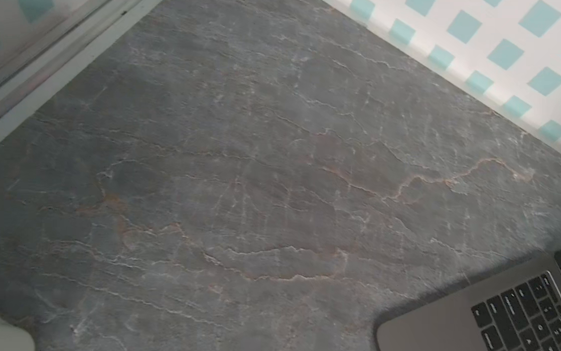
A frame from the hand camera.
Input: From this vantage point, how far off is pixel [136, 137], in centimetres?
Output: 29.1cm
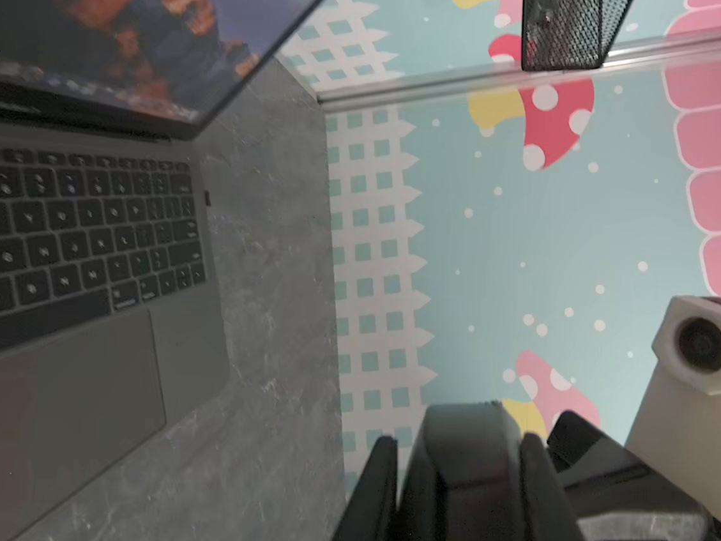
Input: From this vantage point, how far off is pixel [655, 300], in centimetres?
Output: 64.0cm
